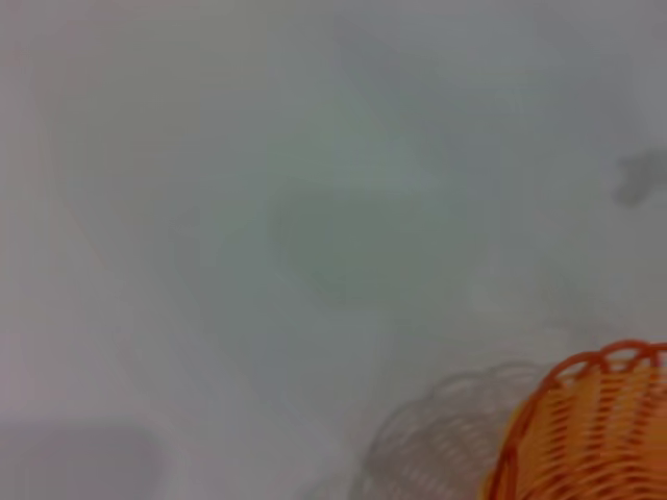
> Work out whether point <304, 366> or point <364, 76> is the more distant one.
Point <364, 76>.
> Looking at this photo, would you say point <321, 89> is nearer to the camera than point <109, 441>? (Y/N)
N.
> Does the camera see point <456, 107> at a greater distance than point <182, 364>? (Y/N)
Y.
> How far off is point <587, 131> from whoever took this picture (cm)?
About 40.7 centimeters.
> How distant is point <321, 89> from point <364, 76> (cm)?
About 3.0 centimeters.
